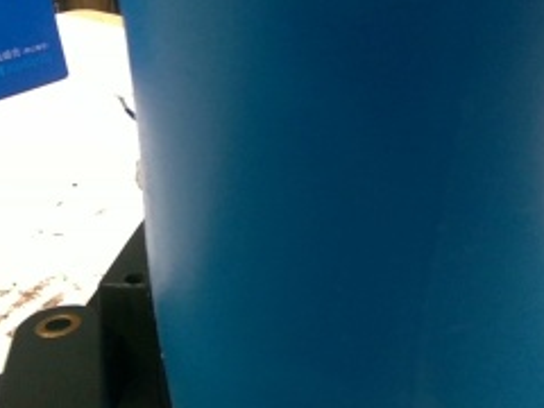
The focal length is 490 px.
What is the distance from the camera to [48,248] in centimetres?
20.6

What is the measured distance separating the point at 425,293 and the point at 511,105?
1.9 cm

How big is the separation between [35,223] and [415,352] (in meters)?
0.209

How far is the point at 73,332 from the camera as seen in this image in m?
0.073

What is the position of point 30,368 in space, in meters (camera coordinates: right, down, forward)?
(-0.032, 0.022, 0.065)

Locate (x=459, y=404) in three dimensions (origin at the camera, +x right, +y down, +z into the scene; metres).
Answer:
(0.020, 0.022, 0.053)

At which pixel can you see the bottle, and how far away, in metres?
(372, 164), 0.042 metres

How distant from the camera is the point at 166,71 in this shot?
0.153 ft

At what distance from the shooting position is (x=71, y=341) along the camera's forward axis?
0.233 ft

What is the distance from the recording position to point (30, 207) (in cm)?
23.3

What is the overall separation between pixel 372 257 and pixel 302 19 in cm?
2.2

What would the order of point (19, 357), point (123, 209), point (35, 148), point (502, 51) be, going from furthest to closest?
1. point (35, 148)
2. point (123, 209)
3. point (19, 357)
4. point (502, 51)

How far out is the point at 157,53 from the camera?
0.047 metres

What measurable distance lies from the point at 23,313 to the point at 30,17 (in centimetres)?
25.7

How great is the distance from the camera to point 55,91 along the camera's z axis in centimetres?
36.4

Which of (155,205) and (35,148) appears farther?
(35,148)

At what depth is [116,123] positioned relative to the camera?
0.311 m

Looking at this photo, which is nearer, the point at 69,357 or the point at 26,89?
the point at 69,357
